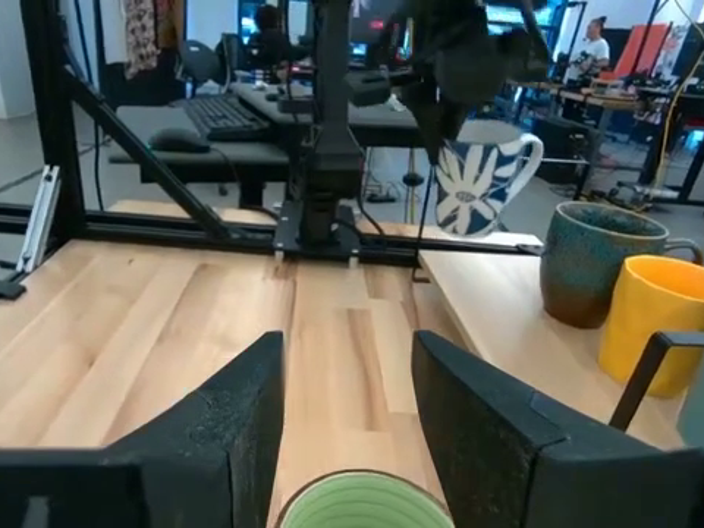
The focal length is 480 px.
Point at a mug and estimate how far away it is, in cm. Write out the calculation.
Pixel: (483, 176)
Opposite edges: (439, 226), (513, 126)
Size in the image = √((513 - 439)² + (226 - 126)²) = 124 px
Actual size ≈ 12.4 cm
Depth = focal length · actual size / size in the image = 480 · 12.4 / 124 = 48.0 cm
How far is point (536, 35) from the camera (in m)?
0.391
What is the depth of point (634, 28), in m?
3.950
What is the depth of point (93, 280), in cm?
59.0
